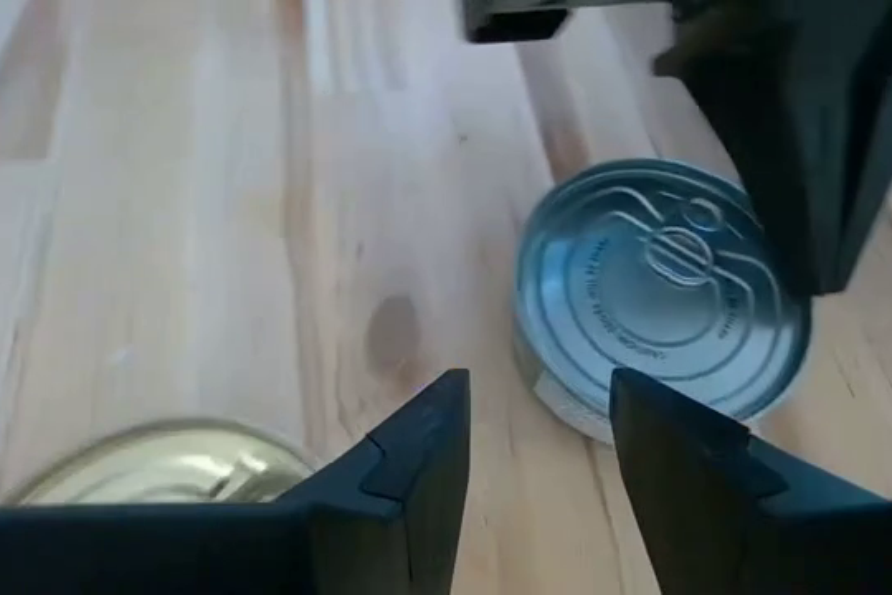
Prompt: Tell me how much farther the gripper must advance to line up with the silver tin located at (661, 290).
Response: Around 0.045 m to go.

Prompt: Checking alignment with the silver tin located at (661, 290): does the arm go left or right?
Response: Going by the photo, right.

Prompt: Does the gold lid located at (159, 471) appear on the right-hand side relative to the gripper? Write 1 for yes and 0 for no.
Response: 0

